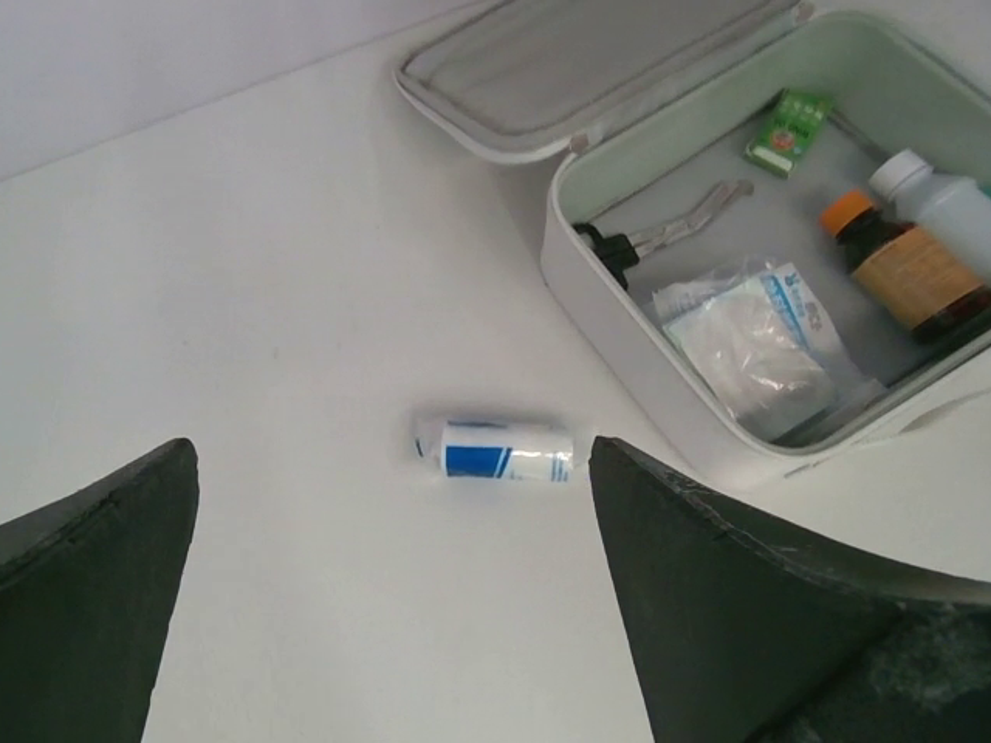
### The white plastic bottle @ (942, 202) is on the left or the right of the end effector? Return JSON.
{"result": "right"}

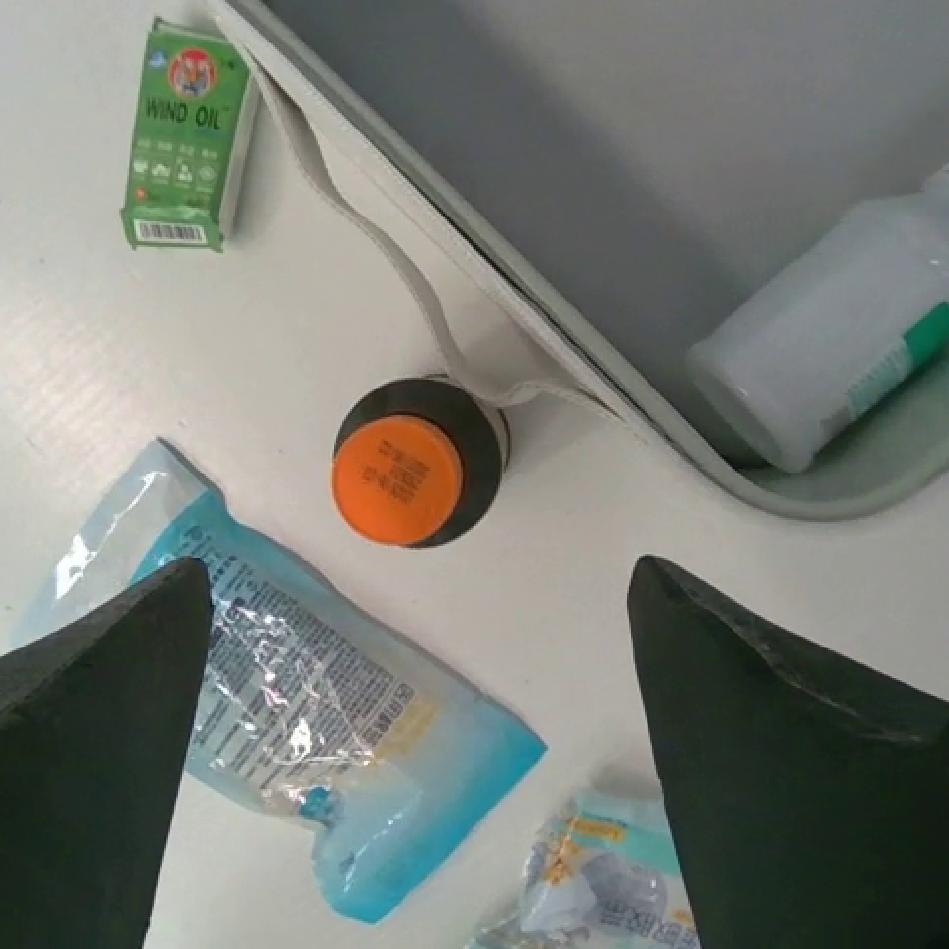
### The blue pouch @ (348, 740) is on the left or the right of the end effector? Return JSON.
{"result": "left"}

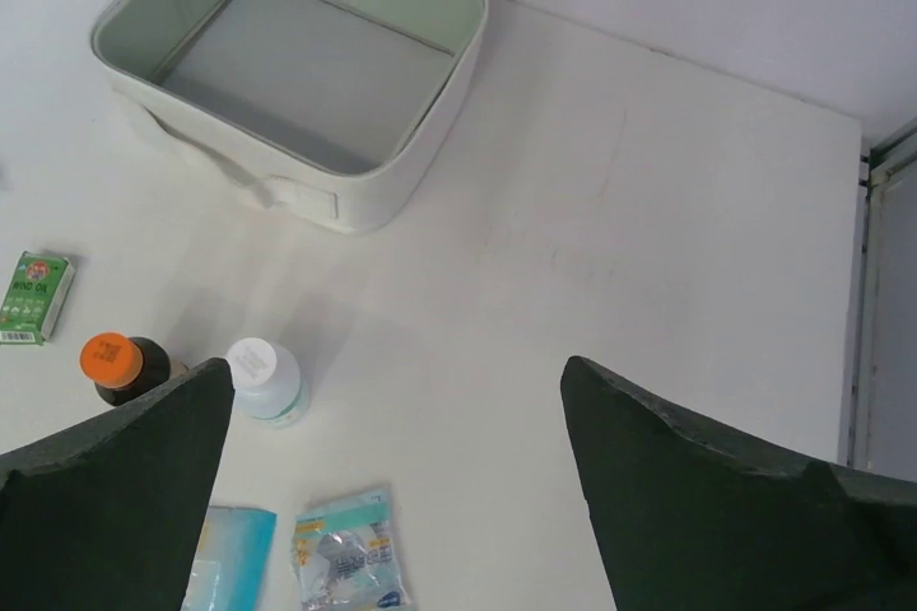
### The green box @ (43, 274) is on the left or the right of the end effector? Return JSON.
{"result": "left"}

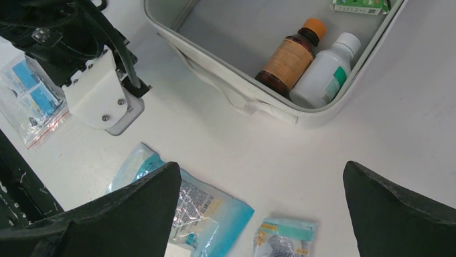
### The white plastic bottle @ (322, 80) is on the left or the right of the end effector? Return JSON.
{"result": "right"}

